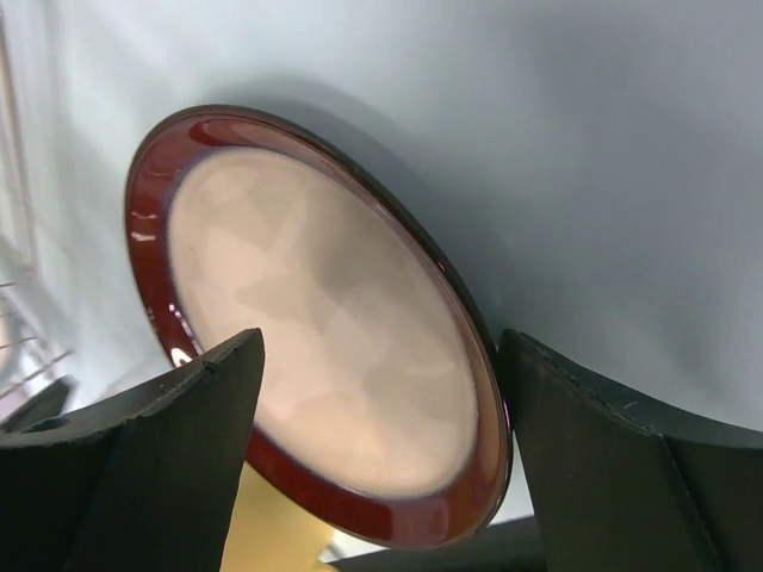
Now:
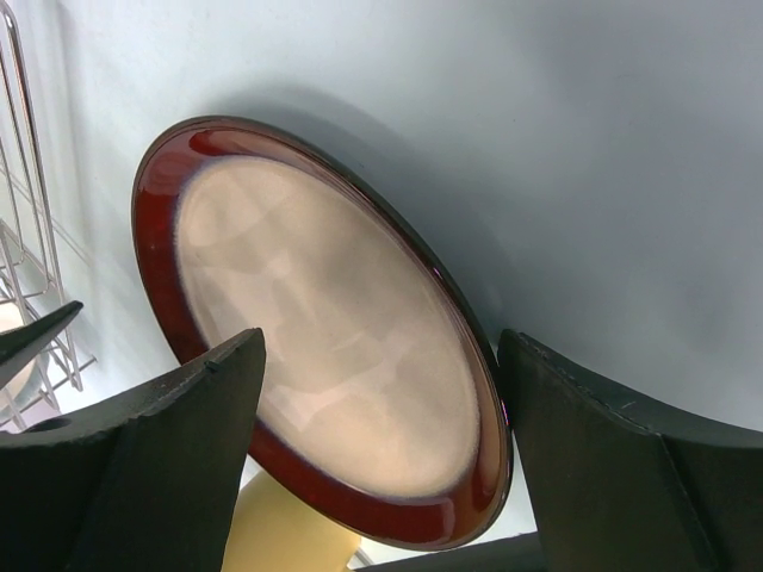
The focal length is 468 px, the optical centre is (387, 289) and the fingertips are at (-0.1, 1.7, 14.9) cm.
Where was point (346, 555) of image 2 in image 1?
[318, 548]
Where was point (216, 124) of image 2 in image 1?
[220, 113]
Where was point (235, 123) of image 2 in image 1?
[240, 113]
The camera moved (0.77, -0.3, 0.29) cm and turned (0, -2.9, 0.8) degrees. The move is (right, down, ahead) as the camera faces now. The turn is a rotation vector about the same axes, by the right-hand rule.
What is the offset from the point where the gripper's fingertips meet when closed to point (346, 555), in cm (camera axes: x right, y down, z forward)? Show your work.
Match in image 1: (318, 548)
Lens distortion: small
Corrected for the turn = (318, 548) rotated by (0, 2.9, -0.8) degrees = (346, 547)
Parallax in y = 547 − 555 = -8 px, too small to triangulate
Depth by eye ≈ 28.2 cm
Right of the camera ≈ -2.5 cm
Down from the camera ≈ 16.3 cm
From the fingertips = (right, down, depth) − fingertips = (-2.5, 16.3, 28.2) − (-0.1, 1.7, 14.9) = (-2.4, 14.6, 13.3) cm
Would closing now pinch that exact spot? no
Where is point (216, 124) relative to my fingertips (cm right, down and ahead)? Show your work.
Match in image 1: (220, 113)
Lens distortion: small
Corrected for the turn = (220, 113) rotated by (0, 2.9, -0.8) degrees = (244, 118)
Parallax in x = 244 − 216 = 28 px
Pixels from centre = 244 − 387 = -143 px
Depth = (focal length × move right − pixels from centre × move ahead) ÷ parallax = (468 × 0.77 − (-143) × 0.29) ÷ 28 = (360.36 − (-41.47)) ÷ 28 = 401.83 ÷ 28 = 14.4 cm
Right of the camera = (x − centre x) × depth ÷ focal length = (216 − 387) × 14.4 ÷ 468 = -5.3 cm
Down from the camera = (y − centre y) × depth ÷ focal length = (124 − 289) × 14.4 ÷ 468 = -5.1 cm
From the fingertips = (right, down, depth) − fingertips = (-5.3, -5.1, 14.4) − (-0.1, 1.7, 14.9) = (-5.2, -6.8, -0.5) cm
Would closing now pinch that exact spot? no
